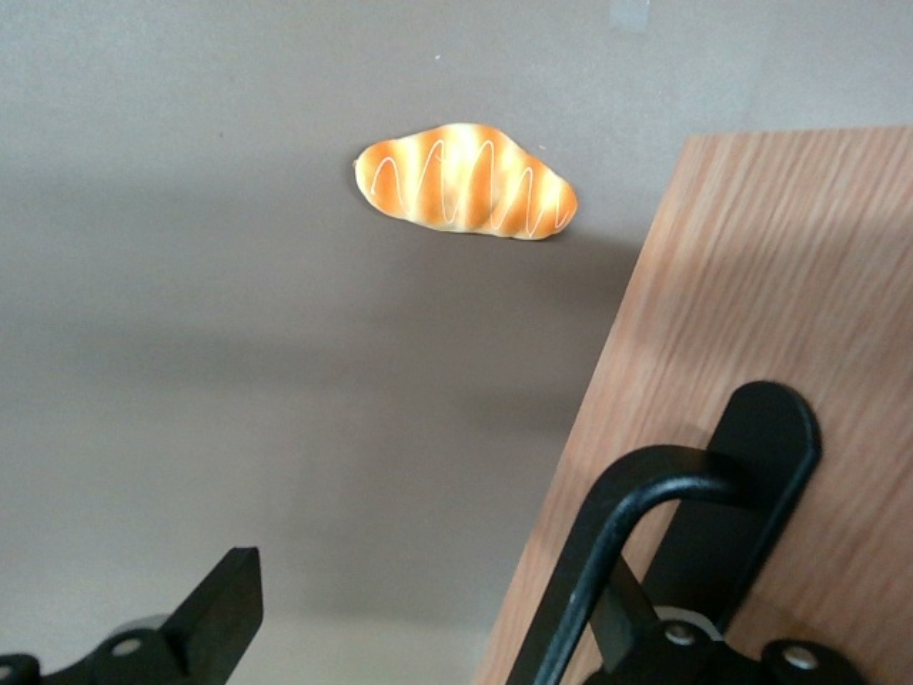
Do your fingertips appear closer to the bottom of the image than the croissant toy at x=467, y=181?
Yes
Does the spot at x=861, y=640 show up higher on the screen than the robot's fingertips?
No
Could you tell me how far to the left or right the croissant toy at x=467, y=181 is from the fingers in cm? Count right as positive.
1.7
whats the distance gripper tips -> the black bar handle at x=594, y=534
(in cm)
5.7
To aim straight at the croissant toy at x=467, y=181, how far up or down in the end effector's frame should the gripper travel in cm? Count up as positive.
12.1
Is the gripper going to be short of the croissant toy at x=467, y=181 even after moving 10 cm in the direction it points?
Yes
